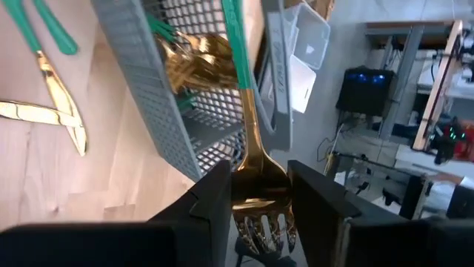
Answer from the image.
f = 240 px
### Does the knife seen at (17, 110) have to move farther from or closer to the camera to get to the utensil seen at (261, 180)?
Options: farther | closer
closer

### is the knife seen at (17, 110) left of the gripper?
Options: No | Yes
Yes

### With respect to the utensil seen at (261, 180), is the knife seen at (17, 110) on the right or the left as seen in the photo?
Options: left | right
left

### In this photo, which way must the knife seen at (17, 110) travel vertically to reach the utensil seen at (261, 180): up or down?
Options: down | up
down

